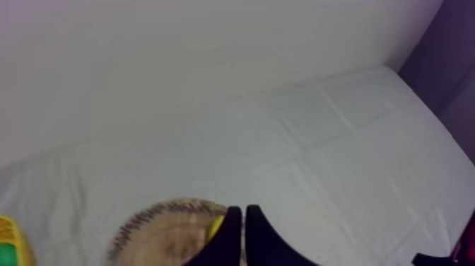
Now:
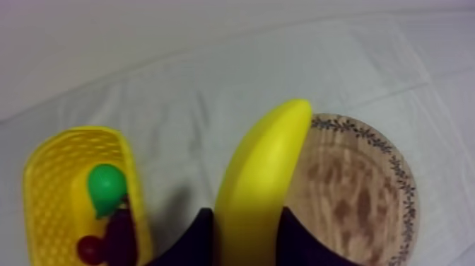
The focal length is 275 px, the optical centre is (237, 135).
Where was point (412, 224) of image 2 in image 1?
out of view
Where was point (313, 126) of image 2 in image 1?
[168, 210]
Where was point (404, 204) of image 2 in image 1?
out of view
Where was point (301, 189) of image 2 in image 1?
[161, 264]
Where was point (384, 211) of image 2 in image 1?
out of view
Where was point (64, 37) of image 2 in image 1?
out of view
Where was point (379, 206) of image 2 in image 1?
out of view
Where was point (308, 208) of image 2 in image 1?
out of view
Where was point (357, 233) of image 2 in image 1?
out of view
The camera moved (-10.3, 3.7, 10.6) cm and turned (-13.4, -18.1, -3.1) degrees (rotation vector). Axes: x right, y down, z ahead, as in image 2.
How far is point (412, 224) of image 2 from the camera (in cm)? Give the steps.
In image 1: out of view, so can't triangulate
Depth ≈ 39.8 cm
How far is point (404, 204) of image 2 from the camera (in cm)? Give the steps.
In image 1: out of view, so can't triangulate
Depth ≈ 41.9 cm
